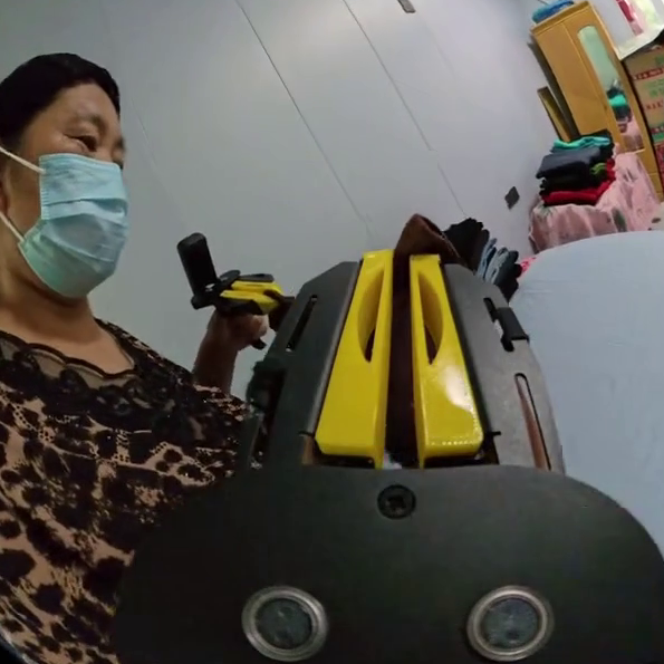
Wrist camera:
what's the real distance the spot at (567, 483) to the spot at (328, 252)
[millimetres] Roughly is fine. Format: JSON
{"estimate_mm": 970}

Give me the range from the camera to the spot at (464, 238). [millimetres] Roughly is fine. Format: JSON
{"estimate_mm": 888}

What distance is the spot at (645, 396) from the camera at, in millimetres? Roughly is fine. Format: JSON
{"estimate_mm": 403}

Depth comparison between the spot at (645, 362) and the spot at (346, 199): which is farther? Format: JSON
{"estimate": "spot at (346, 199)"}

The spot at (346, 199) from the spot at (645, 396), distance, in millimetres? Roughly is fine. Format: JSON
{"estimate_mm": 958}

